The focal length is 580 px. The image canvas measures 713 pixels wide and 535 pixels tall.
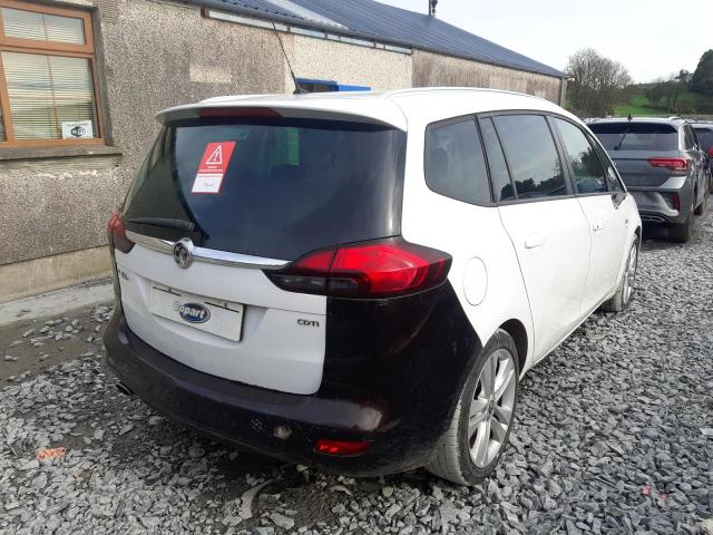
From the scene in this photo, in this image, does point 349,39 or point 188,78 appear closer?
point 188,78

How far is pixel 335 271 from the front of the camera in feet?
6.64

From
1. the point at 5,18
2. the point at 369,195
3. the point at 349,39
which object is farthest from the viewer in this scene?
the point at 349,39

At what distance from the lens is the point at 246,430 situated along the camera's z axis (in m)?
2.24

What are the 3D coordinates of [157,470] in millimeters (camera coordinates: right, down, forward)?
(-981, 1003, 2842)

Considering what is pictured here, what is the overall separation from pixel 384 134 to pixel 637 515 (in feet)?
6.39

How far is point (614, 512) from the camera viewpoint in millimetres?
2508

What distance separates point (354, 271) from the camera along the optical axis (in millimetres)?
2018

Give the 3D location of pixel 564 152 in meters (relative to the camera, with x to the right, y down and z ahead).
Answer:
(1.33, -0.74, 3.68)

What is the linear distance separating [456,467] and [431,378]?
54 centimetres

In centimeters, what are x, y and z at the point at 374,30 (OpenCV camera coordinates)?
(36, -463, 1127)

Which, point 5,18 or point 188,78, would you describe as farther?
point 188,78

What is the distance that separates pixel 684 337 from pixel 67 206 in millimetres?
5839

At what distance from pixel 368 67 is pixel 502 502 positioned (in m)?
8.88

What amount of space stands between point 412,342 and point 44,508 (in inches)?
73.3

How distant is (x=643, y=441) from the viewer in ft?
10.0

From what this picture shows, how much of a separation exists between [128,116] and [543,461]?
5613mm

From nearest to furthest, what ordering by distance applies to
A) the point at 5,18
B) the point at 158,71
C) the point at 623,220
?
the point at 623,220, the point at 5,18, the point at 158,71

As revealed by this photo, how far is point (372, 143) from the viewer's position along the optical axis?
2.21m

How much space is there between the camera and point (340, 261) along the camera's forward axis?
6.66 feet

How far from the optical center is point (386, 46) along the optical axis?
10609 mm

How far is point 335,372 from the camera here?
210 cm

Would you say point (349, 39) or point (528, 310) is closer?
point (528, 310)
